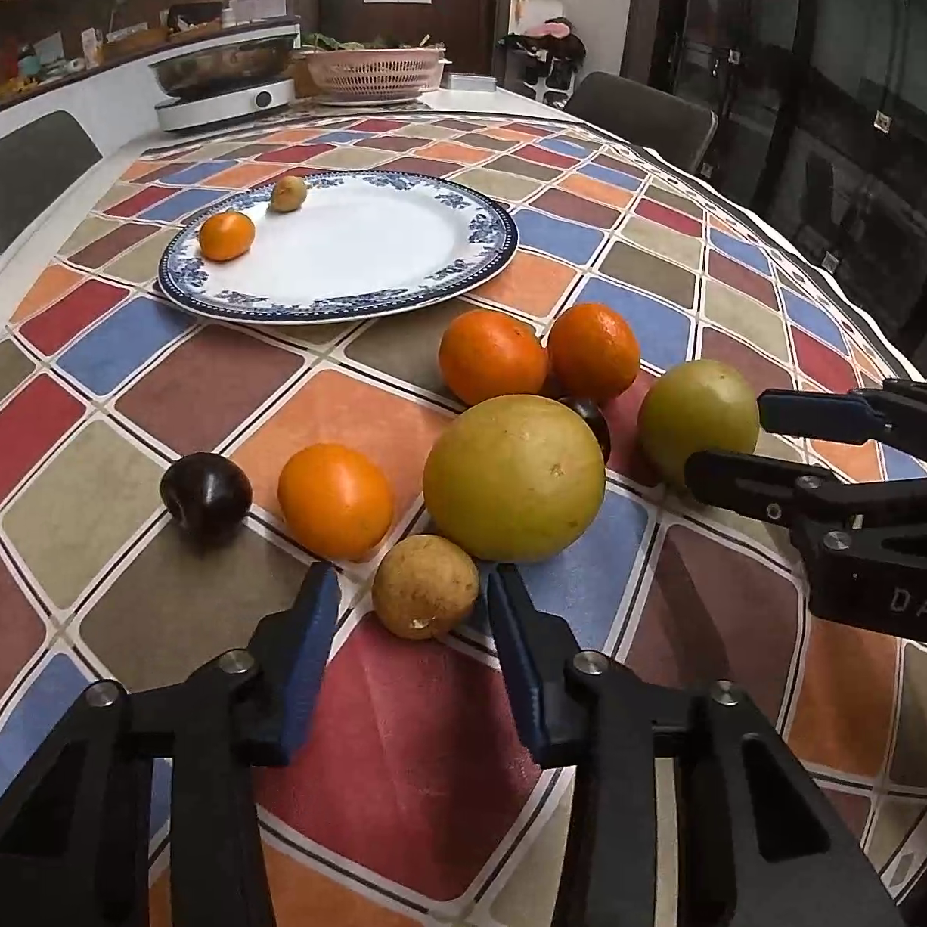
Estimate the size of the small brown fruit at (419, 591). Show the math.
True size ~ 2.9 cm
Edges: (384, 627), (462, 549)
Apparent size = sqrt((462 - 384)**2 + (627 - 549)**2) = 110 px
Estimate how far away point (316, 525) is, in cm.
12.1
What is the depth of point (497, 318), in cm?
16.2
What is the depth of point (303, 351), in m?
0.198
